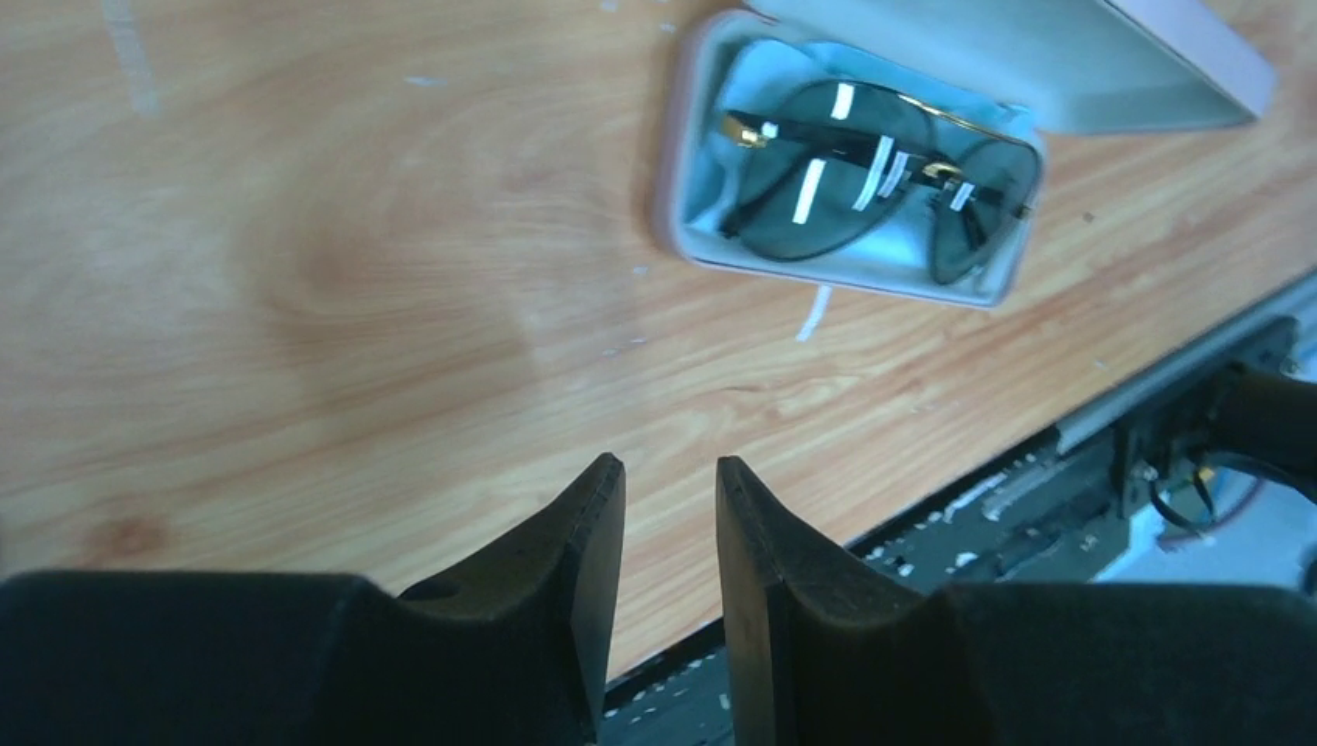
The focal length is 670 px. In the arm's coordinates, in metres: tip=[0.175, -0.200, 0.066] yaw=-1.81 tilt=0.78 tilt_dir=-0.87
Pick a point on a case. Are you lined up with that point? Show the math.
Case: pixel (1105, 66)
Going straight down, the gripper lands at: (569, 395)
Offset right in the picture ≈ 0.144 m
Offset up in the picture ≈ 0.097 m
Picture right, in the arm's axes = (cos(yaw), sin(yaw)) = (cos(-1.81), sin(-1.81)) = (-0.237, -0.972)
Picture up, in the arm's axes = (-sin(yaw), cos(yaw)) = (0.972, -0.237)
Move = offset right × picture right + offset up × picture up = 0.144 × (-0.237, -0.972) + 0.097 × (0.972, -0.237) = (0.060, -0.163) m
New position = tip + move = (0.175, -0.200) + (0.060, -0.163) = (0.235, -0.363) m
Distance to move = √(0.060² + (-0.163)²) = 0.174 m
Lined up (within 0.02 m)? 0.174 ≥ 0.02, so no
